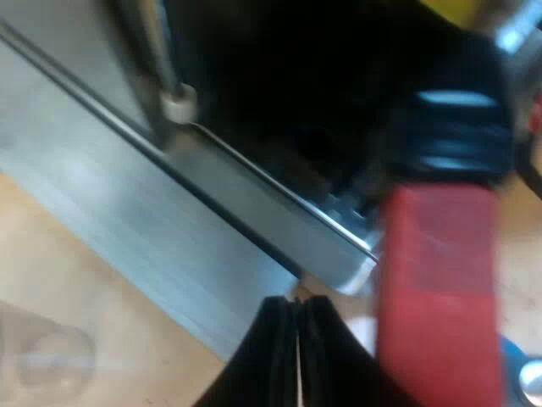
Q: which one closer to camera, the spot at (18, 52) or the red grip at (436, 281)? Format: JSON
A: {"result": "red grip at (436, 281)"}
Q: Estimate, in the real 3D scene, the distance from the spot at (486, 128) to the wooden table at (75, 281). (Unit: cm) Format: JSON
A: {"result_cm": 25.3}
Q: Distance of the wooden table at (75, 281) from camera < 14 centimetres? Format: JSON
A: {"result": false}
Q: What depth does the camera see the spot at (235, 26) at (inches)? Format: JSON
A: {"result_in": 9.3}
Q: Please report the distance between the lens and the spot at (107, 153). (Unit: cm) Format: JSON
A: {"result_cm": 25.9}
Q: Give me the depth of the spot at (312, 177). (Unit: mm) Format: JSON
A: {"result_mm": 249}
